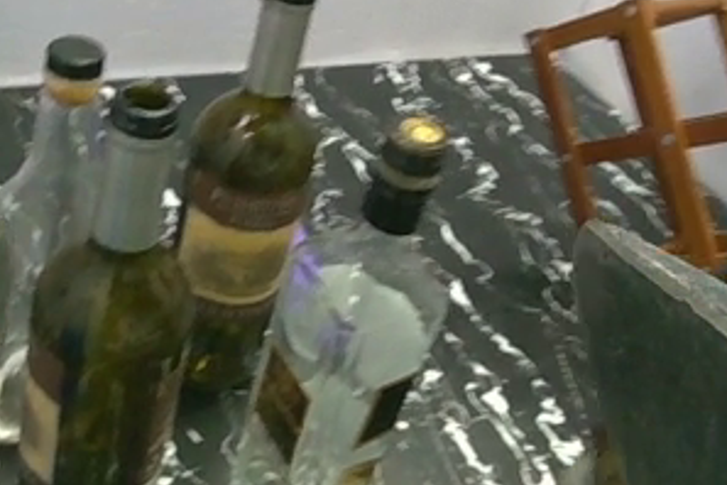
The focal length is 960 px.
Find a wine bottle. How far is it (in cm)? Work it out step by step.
Location: (113, 302)
Endpoints: (30, 322), (188, 345)
Apparent size = √((188 − 30)² + (345 − 322)²) = 160 px
Actual size ≈ 7.0 cm
Distance from the camera = focal length × actual size / apparent size = 960 × 7.0 / 160 = 42.0 cm
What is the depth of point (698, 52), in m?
1.06
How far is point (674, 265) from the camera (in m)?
0.12
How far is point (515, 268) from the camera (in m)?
0.82
